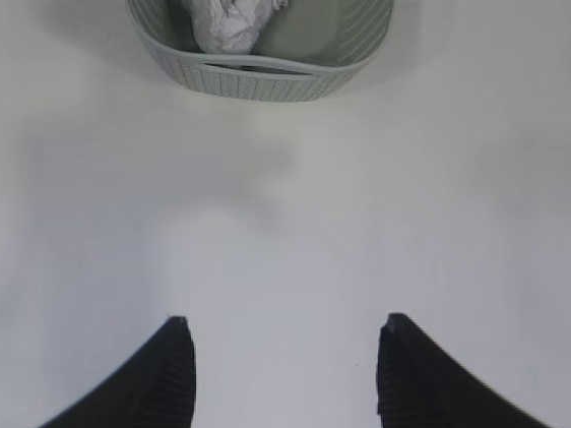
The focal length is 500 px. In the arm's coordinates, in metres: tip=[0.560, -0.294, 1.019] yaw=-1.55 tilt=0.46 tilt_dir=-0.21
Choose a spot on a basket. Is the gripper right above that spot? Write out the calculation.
Basket: pixel (268, 76)
Spot straight below the gripper: (242, 267)
Error right in the picture: about 0.012 m
Error up in the picture: about 0.114 m
Picture right, in the arm's axes = (cos(yaw), sin(yaw)) = (cos(-1.55), sin(-1.55)) = (0.021, -1.000)
Picture up, in the arm's axes = (-sin(yaw), cos(yaw)) = (1.000, 0.021)
Move = error right * picture right + error up * picture up = 0.012 * (0.021, -1.000) + 0.114 * (1.000, 0.021) = (0.114, -0.010) m
Goal = tip + move = (0.560, -0.294) + (0.114, -0.010) = (0.674, -0.304) m
Length of the move = sqrt(0.114^2 + (-0.010)^2) = 0.114 m
Lined up (within 0.02 m)? 0.114 >= 0.02, so no
